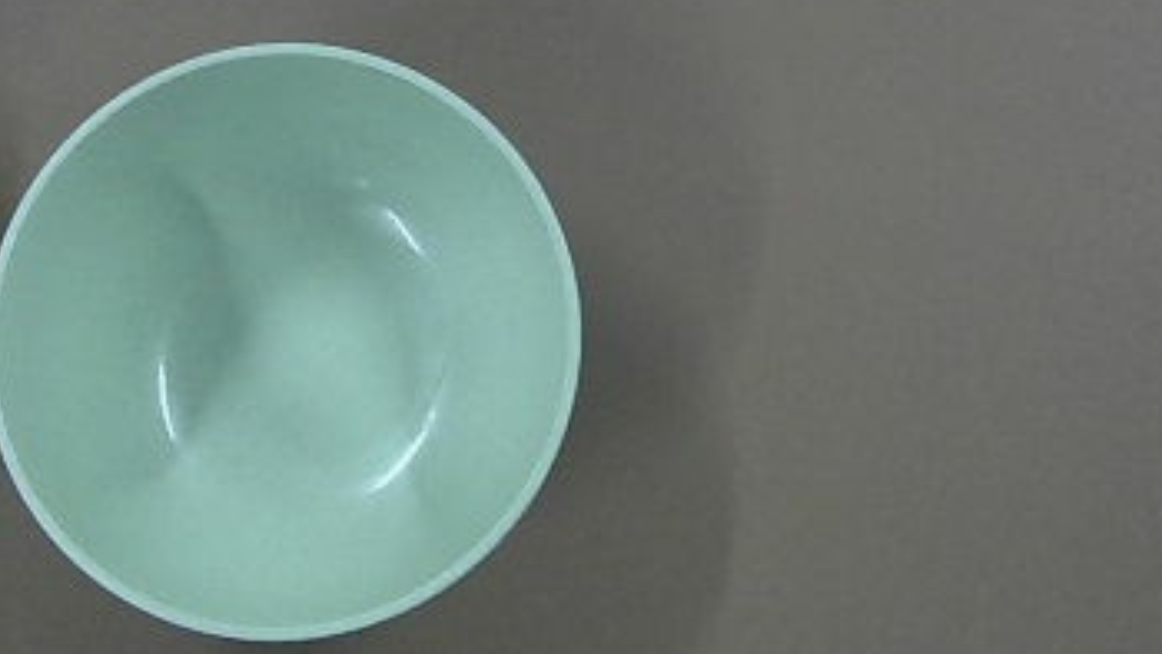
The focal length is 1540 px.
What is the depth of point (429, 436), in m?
0.386
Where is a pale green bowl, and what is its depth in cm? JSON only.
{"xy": [280, 323], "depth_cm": 39.4}
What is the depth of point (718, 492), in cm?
39.2
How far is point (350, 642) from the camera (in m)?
0.389
